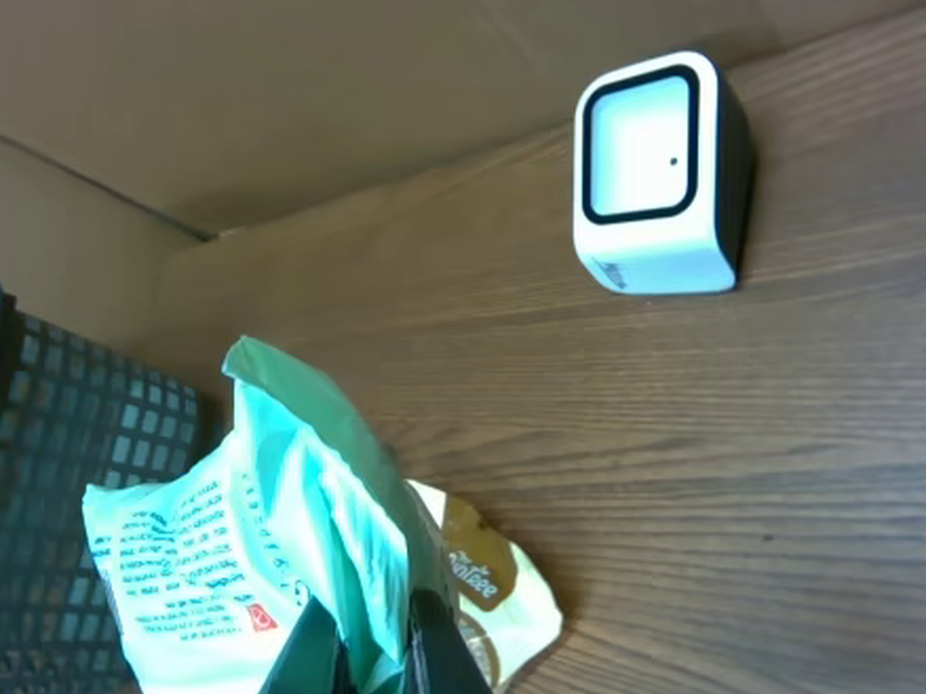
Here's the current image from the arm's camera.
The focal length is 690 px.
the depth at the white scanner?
0.392 m
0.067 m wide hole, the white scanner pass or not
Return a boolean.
False
